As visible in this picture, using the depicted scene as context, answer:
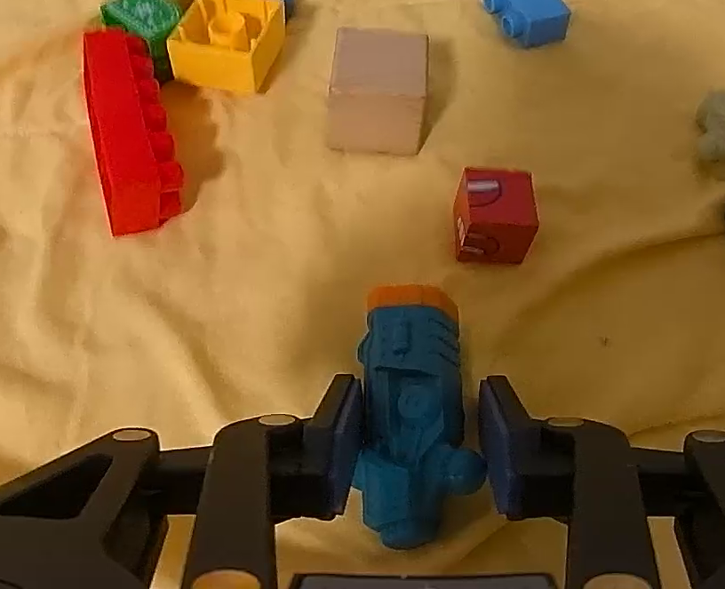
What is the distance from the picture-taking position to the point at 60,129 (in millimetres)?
210

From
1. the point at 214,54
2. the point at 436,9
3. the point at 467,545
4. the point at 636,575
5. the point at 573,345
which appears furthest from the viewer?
the point at 436,9

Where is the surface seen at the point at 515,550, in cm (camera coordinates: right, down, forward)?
(3.5, 6.1, 14.7)

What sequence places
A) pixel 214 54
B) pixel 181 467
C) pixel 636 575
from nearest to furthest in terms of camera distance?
pixel 636 575 < pixel 181 467 < pixel 214 54

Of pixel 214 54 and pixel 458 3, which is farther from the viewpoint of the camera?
pixel 458 3

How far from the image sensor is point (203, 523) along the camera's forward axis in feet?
0.25

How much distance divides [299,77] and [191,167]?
0.05 metres

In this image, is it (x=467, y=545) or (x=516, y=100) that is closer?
(x=467, y=545)

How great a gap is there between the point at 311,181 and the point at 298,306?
0.142 feet

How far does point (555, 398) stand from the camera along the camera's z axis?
0.17m

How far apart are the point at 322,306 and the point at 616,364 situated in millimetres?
82

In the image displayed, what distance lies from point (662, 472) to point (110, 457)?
3.18 inches

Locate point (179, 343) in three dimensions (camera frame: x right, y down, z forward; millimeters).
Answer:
(-50, 14, 177)

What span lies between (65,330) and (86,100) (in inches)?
3.01

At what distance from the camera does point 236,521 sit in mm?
76

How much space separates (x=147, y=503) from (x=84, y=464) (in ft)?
0.04

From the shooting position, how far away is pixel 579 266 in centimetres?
18.5

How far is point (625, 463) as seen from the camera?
8.6 centimetres

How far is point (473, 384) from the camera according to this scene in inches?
6.69

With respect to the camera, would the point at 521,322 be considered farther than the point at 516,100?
No

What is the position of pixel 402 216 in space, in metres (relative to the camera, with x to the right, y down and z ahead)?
(0.012, -0.023, 0.198)

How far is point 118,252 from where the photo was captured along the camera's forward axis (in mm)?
190

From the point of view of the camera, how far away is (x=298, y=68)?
226mm
